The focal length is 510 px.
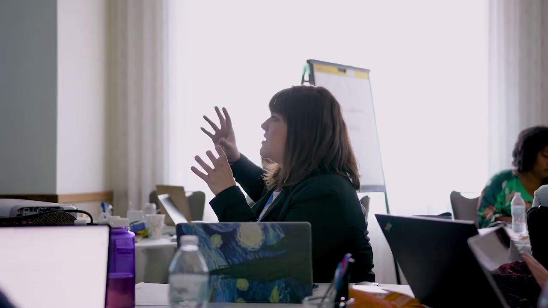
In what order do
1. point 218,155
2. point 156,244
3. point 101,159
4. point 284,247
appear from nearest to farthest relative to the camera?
point 284,247 → point 218,155 → point 156,244 → point 101,159

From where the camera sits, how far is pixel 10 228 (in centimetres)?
97

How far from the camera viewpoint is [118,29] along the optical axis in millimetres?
4688

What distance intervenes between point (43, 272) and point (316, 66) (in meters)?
2.73

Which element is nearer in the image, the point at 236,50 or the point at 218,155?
the point at 218,155

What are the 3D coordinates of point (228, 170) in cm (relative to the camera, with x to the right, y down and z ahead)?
(-15, 6, 170)

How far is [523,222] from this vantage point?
2.82m

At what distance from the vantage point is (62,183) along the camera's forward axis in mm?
3826

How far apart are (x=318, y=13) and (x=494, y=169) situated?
2.14m

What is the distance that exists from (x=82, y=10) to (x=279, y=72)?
1737 mm

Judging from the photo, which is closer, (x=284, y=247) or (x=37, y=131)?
(x=284, y=247)

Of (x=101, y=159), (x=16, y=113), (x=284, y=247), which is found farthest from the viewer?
(x=101, y=159)

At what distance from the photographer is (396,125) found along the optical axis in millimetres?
4598

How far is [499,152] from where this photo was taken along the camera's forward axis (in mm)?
4613

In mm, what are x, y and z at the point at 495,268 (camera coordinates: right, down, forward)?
(464, 241, 1065)

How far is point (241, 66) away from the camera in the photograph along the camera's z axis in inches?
183

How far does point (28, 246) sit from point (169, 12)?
4.06m

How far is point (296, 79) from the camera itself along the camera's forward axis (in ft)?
15.2

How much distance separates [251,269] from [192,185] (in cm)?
351

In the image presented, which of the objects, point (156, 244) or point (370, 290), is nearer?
point (370, 290)

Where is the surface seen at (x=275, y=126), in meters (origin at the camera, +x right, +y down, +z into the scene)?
(0.00, -0.10, 1.80)

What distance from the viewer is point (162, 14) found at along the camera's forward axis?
4684 millimetres

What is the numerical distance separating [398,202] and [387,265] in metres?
0.56
